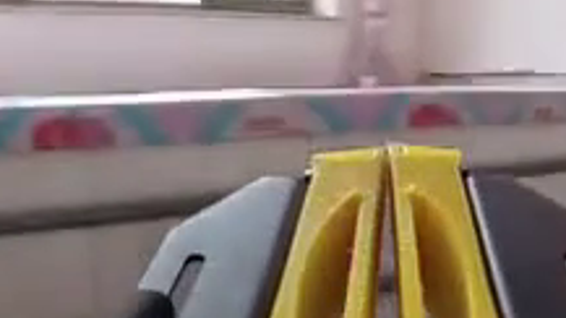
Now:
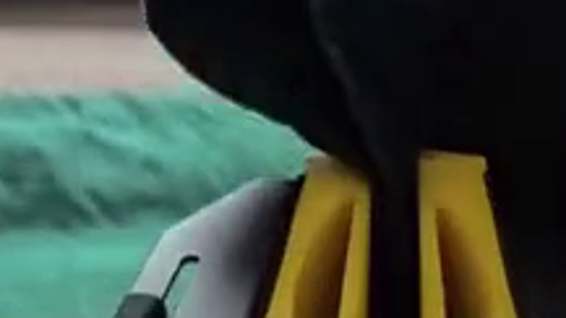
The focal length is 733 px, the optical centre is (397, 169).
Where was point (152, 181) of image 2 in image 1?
out of view
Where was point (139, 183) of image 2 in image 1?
out of view
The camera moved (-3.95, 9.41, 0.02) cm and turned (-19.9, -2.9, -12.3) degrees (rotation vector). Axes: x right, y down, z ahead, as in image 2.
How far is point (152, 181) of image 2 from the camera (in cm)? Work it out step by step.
Same point in image 1: out of view, so can't triangulate
Depth by eye ≈ 71.3 cm
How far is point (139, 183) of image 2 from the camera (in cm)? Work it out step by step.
Same point in image 1: out of view, so can't triangulate
Depth by eye ≈ 70.9 cm
